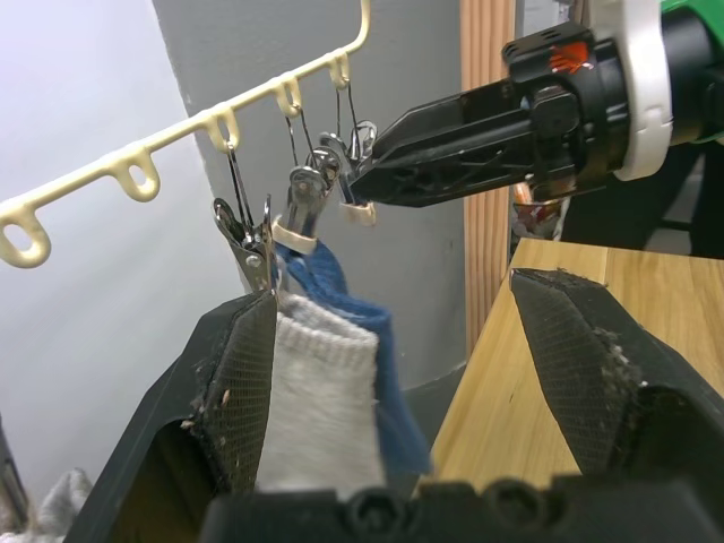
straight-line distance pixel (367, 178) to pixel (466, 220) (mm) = 367
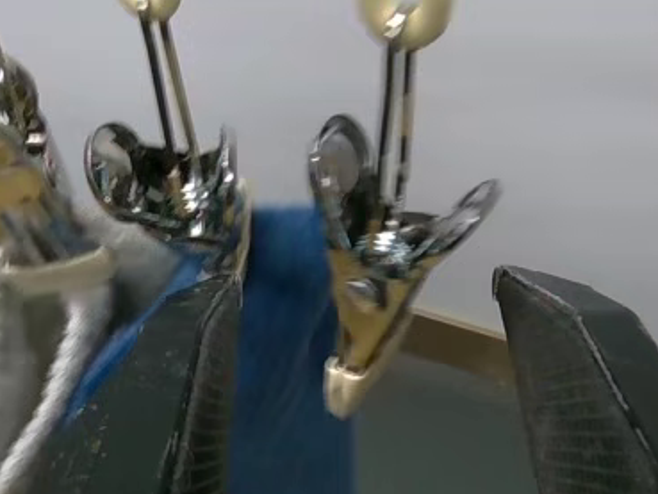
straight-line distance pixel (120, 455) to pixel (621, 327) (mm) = 56
